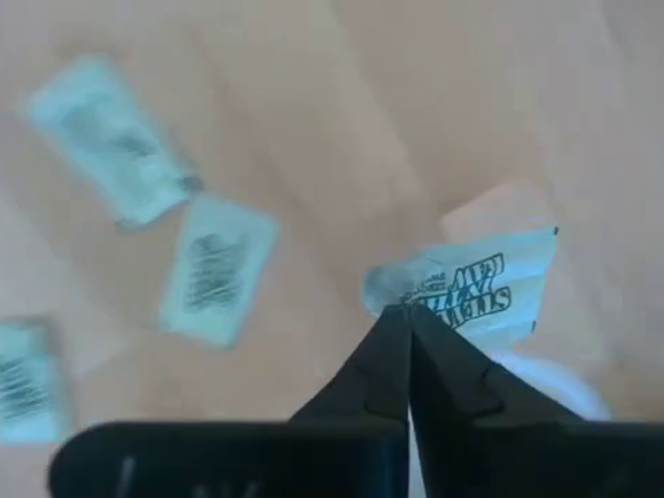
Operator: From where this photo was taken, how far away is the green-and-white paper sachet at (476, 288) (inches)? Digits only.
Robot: 5.8
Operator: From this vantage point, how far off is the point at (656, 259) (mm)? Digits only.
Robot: 197
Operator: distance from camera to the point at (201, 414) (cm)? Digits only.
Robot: 21.5
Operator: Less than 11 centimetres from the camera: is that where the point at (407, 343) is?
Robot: Yes
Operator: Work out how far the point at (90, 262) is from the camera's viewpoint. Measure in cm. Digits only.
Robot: 19.2
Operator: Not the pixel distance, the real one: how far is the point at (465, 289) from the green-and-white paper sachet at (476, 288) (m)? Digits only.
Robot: 0.005
